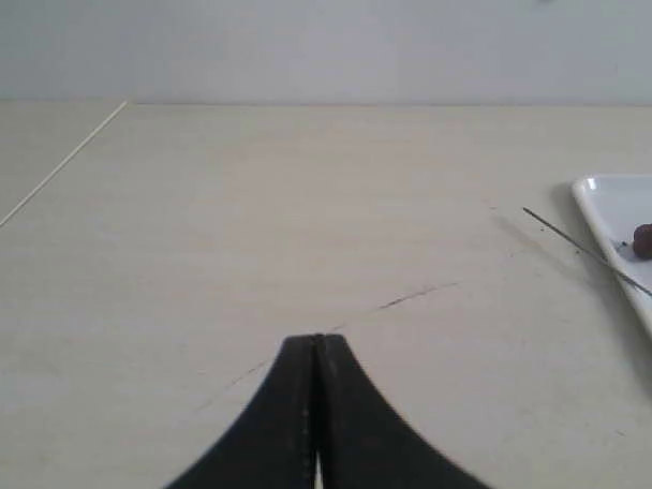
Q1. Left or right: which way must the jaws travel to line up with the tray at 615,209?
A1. right

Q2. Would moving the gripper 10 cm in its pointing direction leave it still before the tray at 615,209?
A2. yes

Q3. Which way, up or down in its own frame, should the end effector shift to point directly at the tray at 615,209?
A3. down

